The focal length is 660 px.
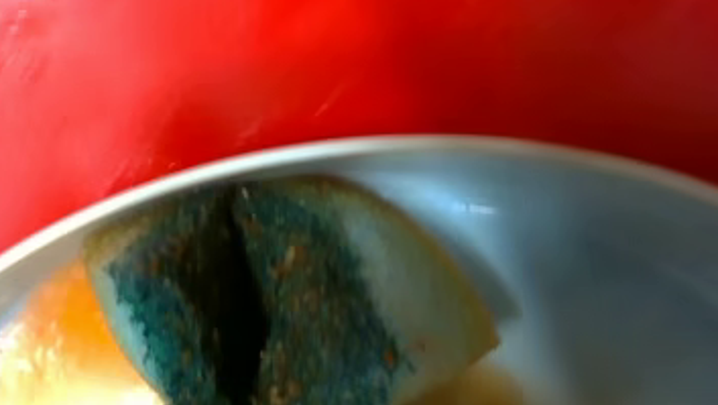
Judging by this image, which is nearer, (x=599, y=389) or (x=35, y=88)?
(x=35, y=88)

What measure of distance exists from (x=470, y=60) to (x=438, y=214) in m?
0.022

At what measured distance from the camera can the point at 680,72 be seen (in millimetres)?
99

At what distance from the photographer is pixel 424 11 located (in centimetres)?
9.1

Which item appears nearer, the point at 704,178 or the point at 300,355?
the point at 300,355

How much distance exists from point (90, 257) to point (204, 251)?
0.018 meters

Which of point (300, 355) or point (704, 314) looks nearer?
point (300, 355)

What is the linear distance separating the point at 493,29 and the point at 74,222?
64mm

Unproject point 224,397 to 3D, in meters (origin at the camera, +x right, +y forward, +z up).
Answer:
(-0.016, 0.079, -0.023)

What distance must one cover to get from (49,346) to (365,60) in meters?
0.062

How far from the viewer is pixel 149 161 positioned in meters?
0.091

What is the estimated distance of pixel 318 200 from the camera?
3.51 inches

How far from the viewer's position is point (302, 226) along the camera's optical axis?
87mm

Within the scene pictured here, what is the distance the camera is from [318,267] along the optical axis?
0.280 feet

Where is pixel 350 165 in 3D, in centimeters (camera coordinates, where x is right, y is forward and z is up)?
(-0.1, 9.3, 0.5)

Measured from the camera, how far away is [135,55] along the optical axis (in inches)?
3.44

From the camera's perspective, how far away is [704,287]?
104 mm

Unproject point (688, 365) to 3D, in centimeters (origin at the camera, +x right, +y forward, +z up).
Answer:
(4.8, 10.7, -2.4)

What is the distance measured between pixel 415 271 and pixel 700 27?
5.2cm

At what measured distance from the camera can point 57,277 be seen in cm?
9.2

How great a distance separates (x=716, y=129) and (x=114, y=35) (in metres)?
0.087
